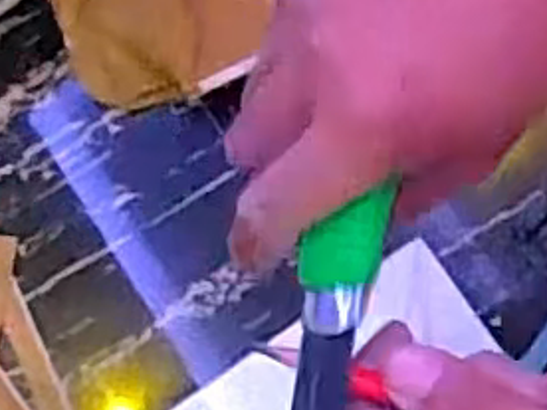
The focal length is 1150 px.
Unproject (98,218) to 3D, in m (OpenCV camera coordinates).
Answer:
(-0.216, 0.016, 1.427)

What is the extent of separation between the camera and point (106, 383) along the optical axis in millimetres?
1393

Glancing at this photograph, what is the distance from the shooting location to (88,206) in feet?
4.693

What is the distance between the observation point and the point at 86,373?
4.590ft

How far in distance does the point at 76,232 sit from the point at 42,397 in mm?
199

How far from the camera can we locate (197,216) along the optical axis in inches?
56.05

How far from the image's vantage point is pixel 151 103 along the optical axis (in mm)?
1440

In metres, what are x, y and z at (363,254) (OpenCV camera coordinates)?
(0.027, 0.015, 0.347)

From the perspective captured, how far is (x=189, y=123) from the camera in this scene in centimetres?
143.2

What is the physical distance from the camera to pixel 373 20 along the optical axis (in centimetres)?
33.4

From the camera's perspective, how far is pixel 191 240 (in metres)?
1.424

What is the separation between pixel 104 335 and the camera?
1408mm

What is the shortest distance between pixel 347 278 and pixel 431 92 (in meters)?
0.061

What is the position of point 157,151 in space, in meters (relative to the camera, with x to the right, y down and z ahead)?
(-0.144, -0.068, 1.434)
